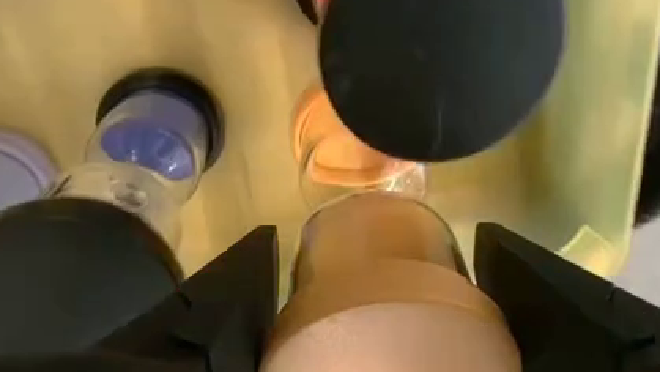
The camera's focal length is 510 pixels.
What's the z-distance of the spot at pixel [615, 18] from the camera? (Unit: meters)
Close to 0.141 meters.
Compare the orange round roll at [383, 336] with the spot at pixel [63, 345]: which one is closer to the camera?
The orange round roll at [383, 336] is nearer the lens.
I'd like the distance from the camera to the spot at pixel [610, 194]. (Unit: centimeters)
Estimated at 16.5 centimeters.
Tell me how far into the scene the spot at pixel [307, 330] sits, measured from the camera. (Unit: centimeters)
Approximately 7.0 centimeters.
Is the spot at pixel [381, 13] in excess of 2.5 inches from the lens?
Yes.
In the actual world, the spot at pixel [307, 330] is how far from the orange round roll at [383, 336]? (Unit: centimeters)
About 1.1 centimeters apart.
